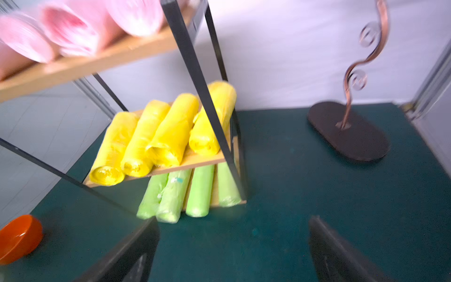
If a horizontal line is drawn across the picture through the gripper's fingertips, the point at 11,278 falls below it.
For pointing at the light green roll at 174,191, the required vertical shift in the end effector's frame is down.
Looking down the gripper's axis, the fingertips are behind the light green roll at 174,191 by 22 cm.
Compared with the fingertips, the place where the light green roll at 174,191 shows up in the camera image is higher.
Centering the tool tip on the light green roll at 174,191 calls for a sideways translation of 13 cm to the left.
